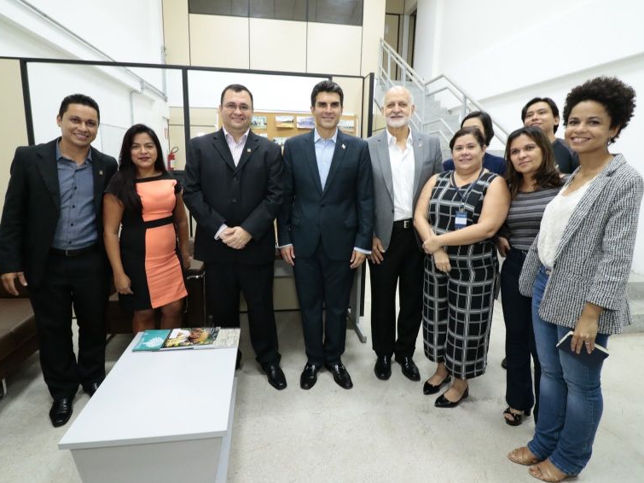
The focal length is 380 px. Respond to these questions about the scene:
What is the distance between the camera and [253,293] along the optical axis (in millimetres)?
2231

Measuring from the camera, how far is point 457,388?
2.15 m

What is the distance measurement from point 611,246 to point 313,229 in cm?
133

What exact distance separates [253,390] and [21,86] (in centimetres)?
291

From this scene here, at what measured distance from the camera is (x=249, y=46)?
7080mm

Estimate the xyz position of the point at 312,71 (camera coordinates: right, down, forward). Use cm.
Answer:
(-18, -327, 726)

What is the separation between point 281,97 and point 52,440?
4.85 m

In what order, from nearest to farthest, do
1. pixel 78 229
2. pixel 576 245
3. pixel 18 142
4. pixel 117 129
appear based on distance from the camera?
pixel 576 245, pixel 78 229, pixel 18 142, pixel 117 129

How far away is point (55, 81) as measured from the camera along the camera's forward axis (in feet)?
12.5

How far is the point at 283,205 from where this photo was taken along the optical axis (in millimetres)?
2155

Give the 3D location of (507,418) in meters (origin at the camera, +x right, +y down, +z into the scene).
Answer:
(0.98, 0.94, 2.01)

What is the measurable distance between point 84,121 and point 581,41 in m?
4.83

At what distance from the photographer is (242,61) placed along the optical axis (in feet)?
23.3

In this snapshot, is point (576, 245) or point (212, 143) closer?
point (576, 245)

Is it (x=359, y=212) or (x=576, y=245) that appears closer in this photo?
(x=576, y=245)

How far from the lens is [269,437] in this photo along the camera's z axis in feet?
6.19

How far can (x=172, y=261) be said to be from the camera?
2.12 metres

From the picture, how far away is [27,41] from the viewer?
3.31 meters

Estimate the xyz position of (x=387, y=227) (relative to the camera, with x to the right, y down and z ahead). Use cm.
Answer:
(37, -8, 214)

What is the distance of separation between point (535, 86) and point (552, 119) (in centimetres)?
325

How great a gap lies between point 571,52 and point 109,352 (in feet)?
17.8

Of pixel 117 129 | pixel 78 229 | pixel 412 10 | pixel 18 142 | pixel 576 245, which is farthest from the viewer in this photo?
pixel 412 10

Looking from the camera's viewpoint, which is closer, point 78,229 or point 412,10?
point 78,229
